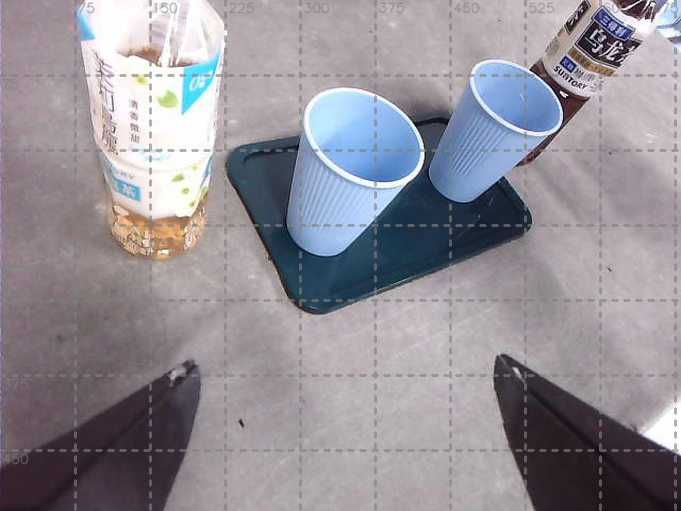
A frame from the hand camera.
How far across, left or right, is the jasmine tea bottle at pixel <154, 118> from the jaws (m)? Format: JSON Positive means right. {"right_m": -0.093}
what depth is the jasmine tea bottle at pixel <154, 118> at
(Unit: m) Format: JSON {"value_m": 0.230}
